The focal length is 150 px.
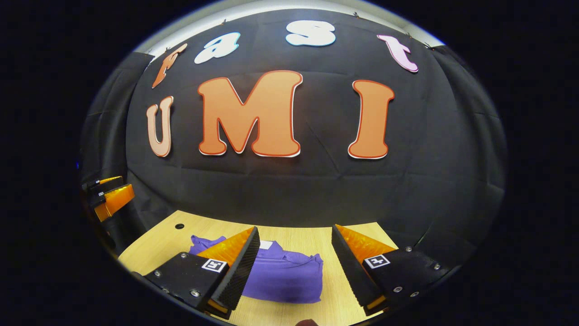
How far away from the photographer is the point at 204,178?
48.4 cm

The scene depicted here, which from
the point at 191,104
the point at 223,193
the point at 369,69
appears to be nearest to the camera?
the point at 369,69

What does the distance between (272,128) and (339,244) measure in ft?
1.206

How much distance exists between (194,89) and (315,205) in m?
0.659

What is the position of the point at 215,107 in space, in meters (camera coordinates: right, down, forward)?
(-0.232, -0.210, 0.371)

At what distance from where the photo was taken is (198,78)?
1.079 ft

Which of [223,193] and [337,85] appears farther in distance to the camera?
[223,193]

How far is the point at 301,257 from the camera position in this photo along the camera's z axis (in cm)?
40.3

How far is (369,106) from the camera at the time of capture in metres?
0.360

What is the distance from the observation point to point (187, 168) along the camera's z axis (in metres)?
0.466

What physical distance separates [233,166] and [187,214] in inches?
19.65

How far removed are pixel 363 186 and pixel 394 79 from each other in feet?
1.553

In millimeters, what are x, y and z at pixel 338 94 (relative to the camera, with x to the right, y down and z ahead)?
(137, -237, 355)

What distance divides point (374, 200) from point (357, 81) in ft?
1.689

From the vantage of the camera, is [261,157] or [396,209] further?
[396,209]

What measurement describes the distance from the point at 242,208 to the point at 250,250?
0.495 m

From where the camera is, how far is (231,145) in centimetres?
42.4

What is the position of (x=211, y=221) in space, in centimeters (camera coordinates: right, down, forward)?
(-38.7, 30.0, 59.5)

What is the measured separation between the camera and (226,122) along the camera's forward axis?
391 millimetres

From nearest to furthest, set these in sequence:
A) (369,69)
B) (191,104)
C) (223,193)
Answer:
(369,69), (191,104), (223,193)

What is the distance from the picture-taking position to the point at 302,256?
41.3cm

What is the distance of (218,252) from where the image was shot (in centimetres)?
8.4
